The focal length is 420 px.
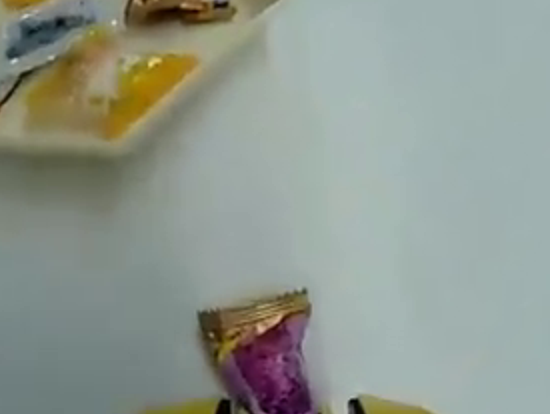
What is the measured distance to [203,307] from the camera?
154mm

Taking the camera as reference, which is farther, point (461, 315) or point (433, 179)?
point (433, 179)

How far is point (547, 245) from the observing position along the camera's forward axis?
16.7 centimetres

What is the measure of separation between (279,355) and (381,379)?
0.041 metres

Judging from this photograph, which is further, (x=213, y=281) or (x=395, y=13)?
(x=395, y=13)

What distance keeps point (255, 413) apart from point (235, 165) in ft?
0.334

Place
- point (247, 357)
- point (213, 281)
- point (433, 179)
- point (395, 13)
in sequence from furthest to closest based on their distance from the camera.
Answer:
point (395, 13) → point (433, 179) → point (213, 281) → point (247, 357)

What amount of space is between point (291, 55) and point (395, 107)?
0.197ft

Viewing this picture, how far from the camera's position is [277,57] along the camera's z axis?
8.23 inches

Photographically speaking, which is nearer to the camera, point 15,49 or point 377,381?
point 377,381

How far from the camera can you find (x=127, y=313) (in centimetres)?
15.1

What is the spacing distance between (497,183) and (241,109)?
12.6cm

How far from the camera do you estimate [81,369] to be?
0.141 m

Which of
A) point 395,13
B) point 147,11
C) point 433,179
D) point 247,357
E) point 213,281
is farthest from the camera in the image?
point 395,13

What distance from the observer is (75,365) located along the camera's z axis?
14.2 centimetres

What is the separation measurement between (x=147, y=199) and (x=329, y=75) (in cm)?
10.7

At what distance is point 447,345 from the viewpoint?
0.487ft

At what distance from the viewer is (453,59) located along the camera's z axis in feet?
0.704

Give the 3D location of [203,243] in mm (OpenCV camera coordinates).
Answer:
(-28, 14, 165)

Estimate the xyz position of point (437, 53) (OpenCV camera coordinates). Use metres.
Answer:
(0.091, -0.088, 0.216)

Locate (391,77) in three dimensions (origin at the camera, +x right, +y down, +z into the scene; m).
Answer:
(0.059, -0.068, 0.206)

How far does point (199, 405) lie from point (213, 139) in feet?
0.395

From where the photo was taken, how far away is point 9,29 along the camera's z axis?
195 mm
